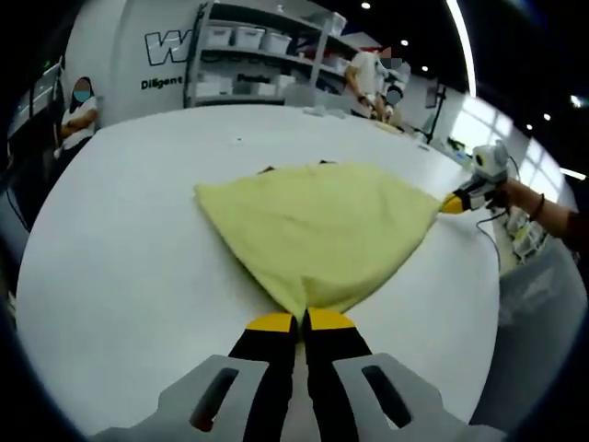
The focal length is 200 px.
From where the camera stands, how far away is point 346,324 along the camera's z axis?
0.086 metres

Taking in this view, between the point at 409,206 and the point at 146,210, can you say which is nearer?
the point at 146,210

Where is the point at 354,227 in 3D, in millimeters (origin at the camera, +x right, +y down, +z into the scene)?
(58, 8, 198)

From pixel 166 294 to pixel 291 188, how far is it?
7.09 inches

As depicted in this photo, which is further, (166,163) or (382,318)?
(166,163)

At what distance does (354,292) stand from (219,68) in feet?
9.187

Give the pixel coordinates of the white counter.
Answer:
(109, 276)

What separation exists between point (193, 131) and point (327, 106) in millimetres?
1170

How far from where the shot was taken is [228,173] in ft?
0.907

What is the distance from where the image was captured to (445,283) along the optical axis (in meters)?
0.183

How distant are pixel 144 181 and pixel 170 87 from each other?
2396 millimetres

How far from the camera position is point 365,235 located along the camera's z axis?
0.194 metres

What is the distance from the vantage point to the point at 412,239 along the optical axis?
217mm

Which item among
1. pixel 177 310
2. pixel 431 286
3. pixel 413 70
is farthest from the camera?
pixel 413 70

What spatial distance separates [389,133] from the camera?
46.02 inches

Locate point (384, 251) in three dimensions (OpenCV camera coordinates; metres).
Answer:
(0.086, 0.031, 0.181)

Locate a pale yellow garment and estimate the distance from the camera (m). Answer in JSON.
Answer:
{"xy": [317, 230], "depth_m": 0.181}

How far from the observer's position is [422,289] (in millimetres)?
172

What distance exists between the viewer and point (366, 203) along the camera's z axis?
25.1 cm
